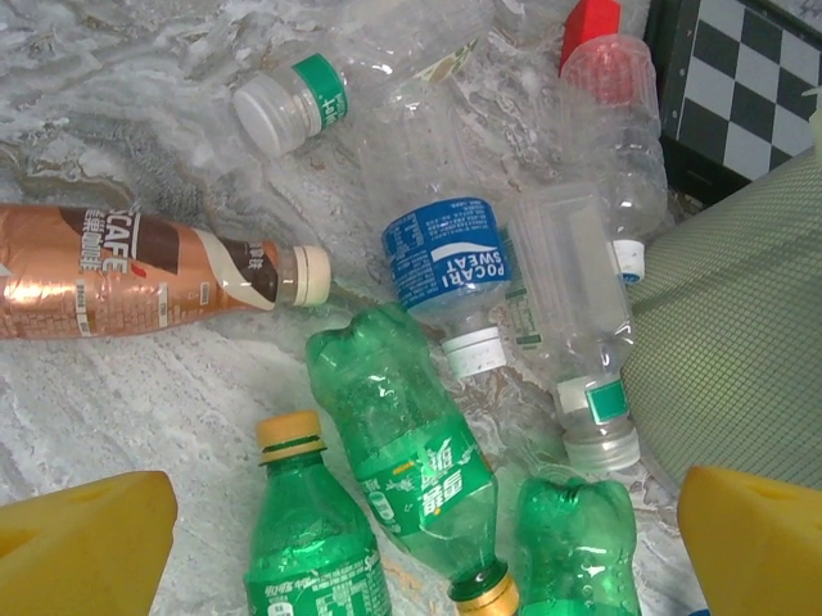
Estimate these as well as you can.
[request] Based on the image, is the white cap at pixel (478,352) more than 2 inches across?
A: No
B: Yes
[reply] A
[request] To reach the white cap at pixel (478,352), does the orange cap at pixel (296,429) need to go left or right, judging by the image?
A: right
B: left
[reply] A
[request] Choose down or up: on screen, which way is the green bottle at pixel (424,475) from the white cap at pixel (478,352)?
A: down
B: up
[reply] A
[request] Would you say the orange cap at pixel (296,429) is wider than 1.2 inches?
A: No
B: Yes
[reply] A
[request] The orange cap at pixel (296,429) is where the green bottle has to end up. Which way does it move, left or right?
A: left
B: right
[reply] A
